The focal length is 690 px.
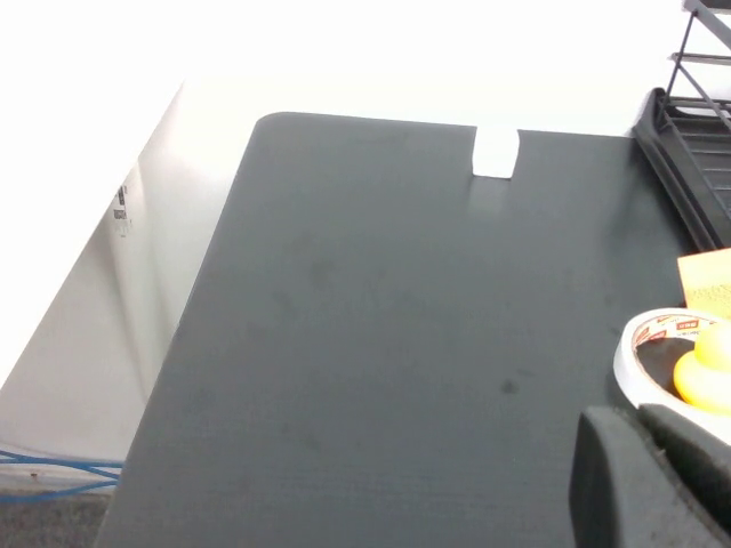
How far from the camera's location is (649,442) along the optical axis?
96 millimetres

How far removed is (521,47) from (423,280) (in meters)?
0.280

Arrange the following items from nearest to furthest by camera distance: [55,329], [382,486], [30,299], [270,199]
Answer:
[382,486]
[30,299]
[270,199]
[55,329]

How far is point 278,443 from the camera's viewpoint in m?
0.368

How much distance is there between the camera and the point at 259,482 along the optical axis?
34.9 centimetres

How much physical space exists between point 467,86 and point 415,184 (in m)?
0.138

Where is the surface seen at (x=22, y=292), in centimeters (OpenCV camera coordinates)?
(-19.5, 0.5, 40.1)

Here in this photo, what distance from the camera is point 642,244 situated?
53.8 cm

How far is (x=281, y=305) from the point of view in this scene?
45.8 centimetres

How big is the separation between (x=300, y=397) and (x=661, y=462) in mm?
316

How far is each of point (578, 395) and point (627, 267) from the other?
14.7 cm

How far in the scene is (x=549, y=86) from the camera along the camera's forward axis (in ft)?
2.151

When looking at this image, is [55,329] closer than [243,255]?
No

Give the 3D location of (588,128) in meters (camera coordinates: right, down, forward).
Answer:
(0.223, -0.152, 0.680)

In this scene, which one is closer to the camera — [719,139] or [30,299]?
[30,299]

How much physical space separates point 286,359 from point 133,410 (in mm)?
713

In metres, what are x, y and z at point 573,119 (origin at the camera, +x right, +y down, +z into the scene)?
(0.207, -0.160, 0.675)

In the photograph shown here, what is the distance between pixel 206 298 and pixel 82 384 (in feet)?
2.128

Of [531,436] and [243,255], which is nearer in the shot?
[531,436]

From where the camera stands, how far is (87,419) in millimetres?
1071

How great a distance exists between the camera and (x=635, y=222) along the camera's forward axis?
56.3 cm

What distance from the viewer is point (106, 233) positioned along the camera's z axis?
0.819 metres

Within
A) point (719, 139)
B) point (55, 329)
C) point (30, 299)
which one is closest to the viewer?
point (30, 299)
